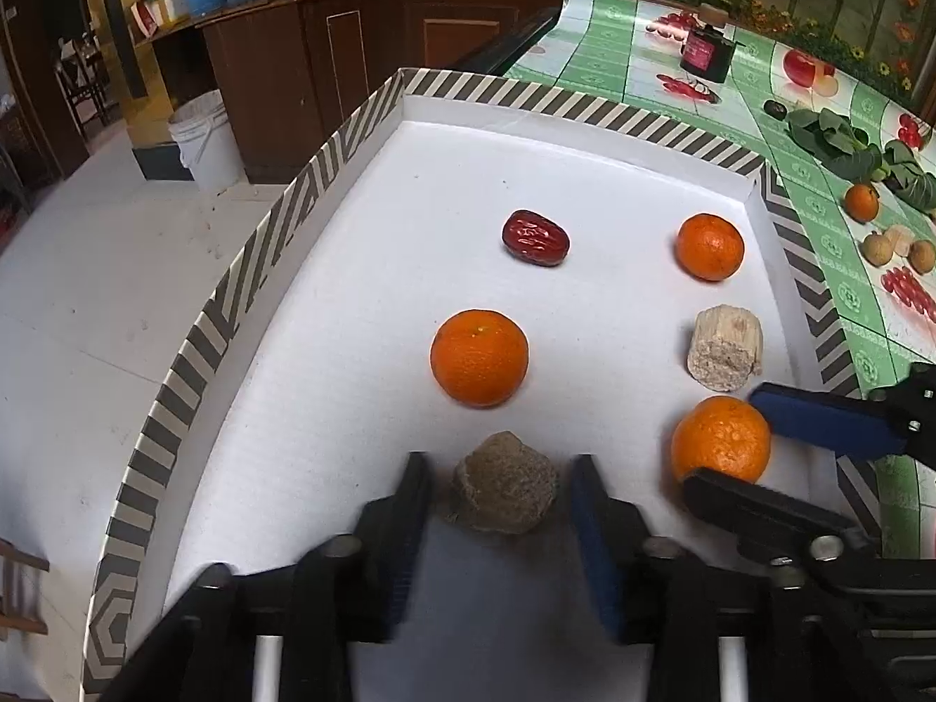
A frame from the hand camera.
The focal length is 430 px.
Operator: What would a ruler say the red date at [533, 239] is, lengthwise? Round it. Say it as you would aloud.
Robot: three centimetres
